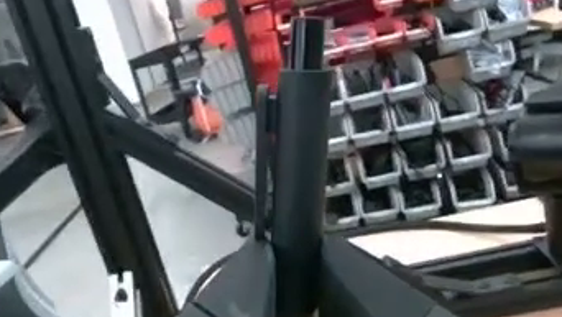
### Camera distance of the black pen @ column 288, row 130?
about 0.3 ft

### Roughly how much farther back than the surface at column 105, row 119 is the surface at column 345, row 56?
about 5.2 ft

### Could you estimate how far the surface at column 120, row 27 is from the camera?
about 14.7 ft

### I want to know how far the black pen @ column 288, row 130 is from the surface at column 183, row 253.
about 8.3 ft

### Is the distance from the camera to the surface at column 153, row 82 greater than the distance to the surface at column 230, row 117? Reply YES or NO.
YES

